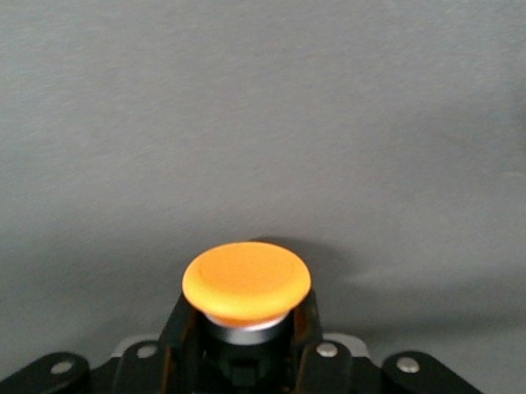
> Any idea how wide the yellow button at pixel column 245, row 289 is, in m? Leave out the unit.
0.038
> I want to know how far the yellow button at pixel column 245, row 289 is from the camera. Give it in m. Leave out the unit.
0.133
